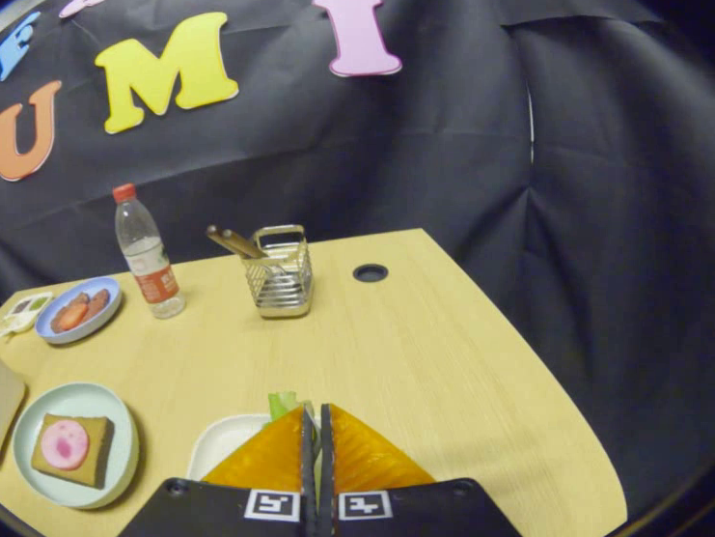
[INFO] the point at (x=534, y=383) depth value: 267 mm
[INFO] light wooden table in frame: 1
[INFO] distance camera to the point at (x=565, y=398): 238 mm
